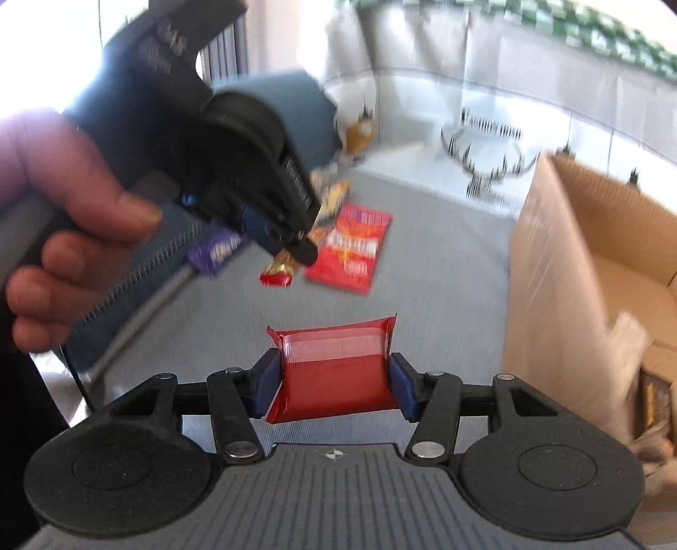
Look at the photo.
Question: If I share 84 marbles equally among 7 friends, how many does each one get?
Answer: 12 marbles each

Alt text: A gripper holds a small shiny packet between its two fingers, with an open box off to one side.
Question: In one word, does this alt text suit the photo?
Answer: Yes

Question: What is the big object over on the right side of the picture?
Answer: It is an open brown cardboard box.

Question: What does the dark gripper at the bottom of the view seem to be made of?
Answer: It seems to be made mostly of black plastic.

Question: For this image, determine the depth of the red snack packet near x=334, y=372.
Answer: 13 centimeters.

